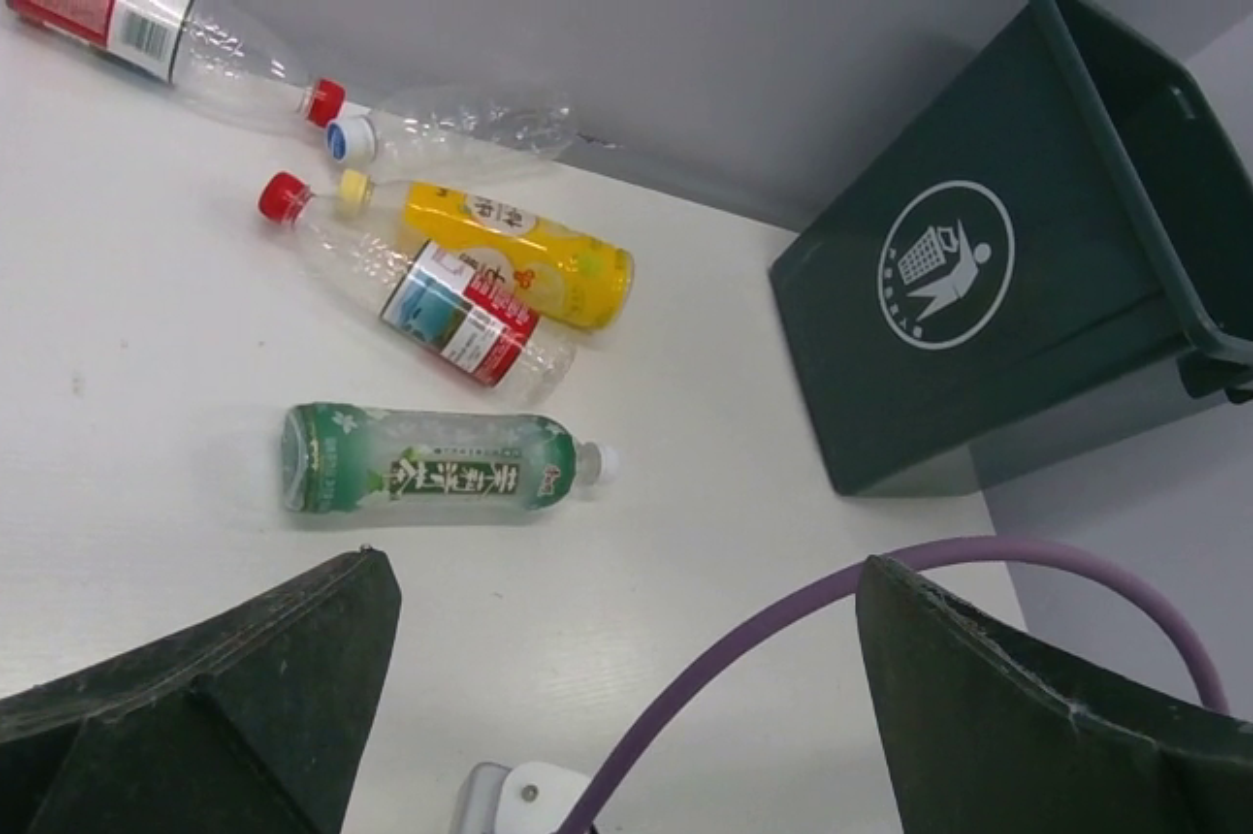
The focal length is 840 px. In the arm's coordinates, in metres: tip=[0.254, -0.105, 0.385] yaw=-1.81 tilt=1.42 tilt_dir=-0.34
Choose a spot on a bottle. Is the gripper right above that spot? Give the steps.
Bottle: at (441, 299)
Spot straight below the gripper: (243, 799)
Gap right in the image ≈ 0.045 m
Gap up in the image ≈ 0.309 m
Image right, in the arm's axes = (cos(yaw), sin(yaw)) = (cos(-1.81), sin(-1.81)) = (-0.237, -0.972)
Image up, in the arm's axes = (-sin(yaw), cos(yaw)) = (0.972, -0.237)
Move = gap right · image right + gap up · image up = 0.045 · (-0.237, -0.972) + 0.309 · (0.972, -0.237) = (0.290, -0.117) m
Target = tip + move = (0.254, -0.105) + (0.290, -0.117) = (0.544, -0.222) m
Distance to move = √(0.290² + (-0.117)²) = 0.313 m
Lined up (within 0.02 m)? 0.313 ≥ 0.02, so no
